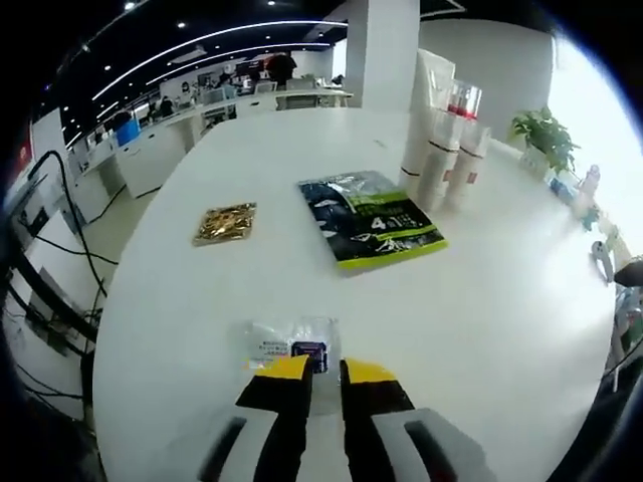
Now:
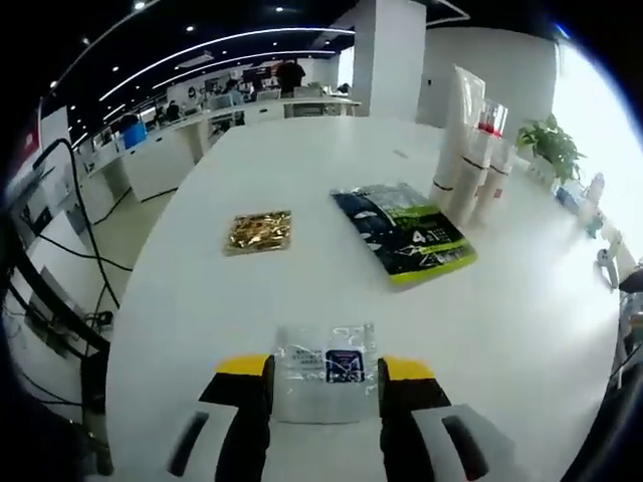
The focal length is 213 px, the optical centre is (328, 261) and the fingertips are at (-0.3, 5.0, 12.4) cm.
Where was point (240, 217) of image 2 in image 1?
[211, 210]
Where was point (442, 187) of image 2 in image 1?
[409, 172]
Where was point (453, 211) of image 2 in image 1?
[420, 197]
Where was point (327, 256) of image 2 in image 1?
[282, 244]
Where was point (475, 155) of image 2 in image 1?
[442, 137]
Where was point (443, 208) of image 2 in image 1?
[411, 194]
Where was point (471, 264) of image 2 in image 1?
[439, 250]
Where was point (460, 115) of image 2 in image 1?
[426, 98]
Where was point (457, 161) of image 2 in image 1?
[423, 145]
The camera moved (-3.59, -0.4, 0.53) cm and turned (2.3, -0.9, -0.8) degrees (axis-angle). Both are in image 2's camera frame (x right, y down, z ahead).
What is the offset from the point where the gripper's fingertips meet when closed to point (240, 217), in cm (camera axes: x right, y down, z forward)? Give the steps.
In image 1: (211, 210)
Lens distortion: too large to triangulate
Estimated depth: about 21.5 cm
Right of the camera: about -9.6 cm
Down from the camera: about -4.8 cm
From the fingertips = (right, down, depth) - fingertips = (-9.6, -4.8, 21.5) - (-0.3, 5.0, 12.4) = (-9.3, -9.8, 9.1) cm
Would the fingertips close on that exact spot? no
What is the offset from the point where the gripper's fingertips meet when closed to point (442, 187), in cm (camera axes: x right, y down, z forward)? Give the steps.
In image 1: (409, 172)
Lens distortion: too large to triangulate
Estimated depth: about 21.5 cm
Right of the camera: about 13.5 cm
Down from the camera: about -8.8 cm
From the fingertips = (right, down, depth) - fingertips = (13.5, -8.8, 21.5) - (-0.3, 5.0, 12.4) = (13.8, -13.8, 9.1) cm
Would the fingertips close on that exact spot? no
